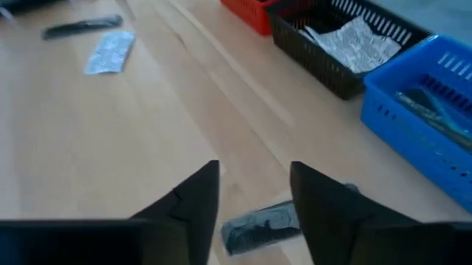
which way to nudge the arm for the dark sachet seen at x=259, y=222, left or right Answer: Right, I think.
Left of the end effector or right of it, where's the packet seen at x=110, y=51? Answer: It's left for the packet seen at x=110, y=51.
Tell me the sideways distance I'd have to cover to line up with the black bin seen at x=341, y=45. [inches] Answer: About 5.0in right.
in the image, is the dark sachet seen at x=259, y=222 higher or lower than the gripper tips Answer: The dark sachet seen at x=259, y=222 is lower in the image.
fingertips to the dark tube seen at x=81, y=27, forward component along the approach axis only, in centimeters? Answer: The dark tube seen at x=81, y=27: 33.3cm.
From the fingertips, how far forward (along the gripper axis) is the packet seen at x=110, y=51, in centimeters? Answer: The packet seen at x=110, y=51 is 27.4cm ahead.
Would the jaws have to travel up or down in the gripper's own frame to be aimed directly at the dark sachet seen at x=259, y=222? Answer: It's down in the gripper's frame.
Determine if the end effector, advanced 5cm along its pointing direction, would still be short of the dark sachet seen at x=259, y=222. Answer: yep
